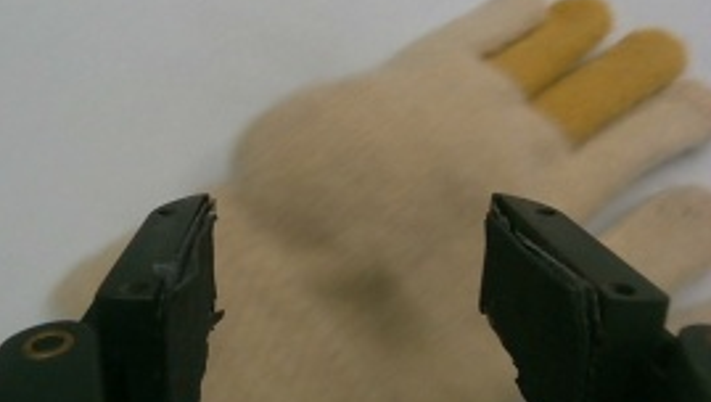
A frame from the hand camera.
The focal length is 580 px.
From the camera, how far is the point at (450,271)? 137 millimeters
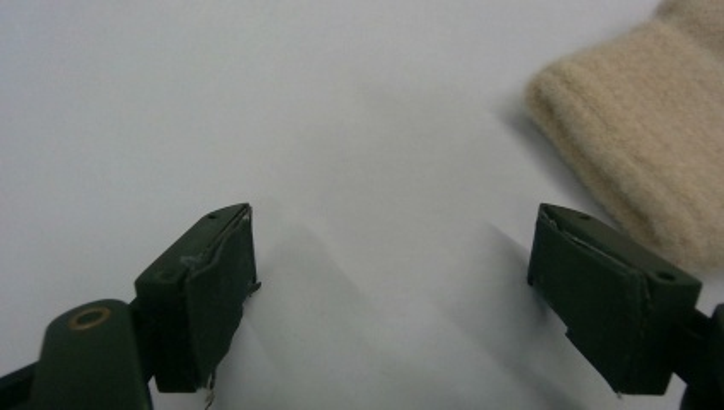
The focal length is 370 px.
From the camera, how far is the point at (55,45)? 156 millimeters
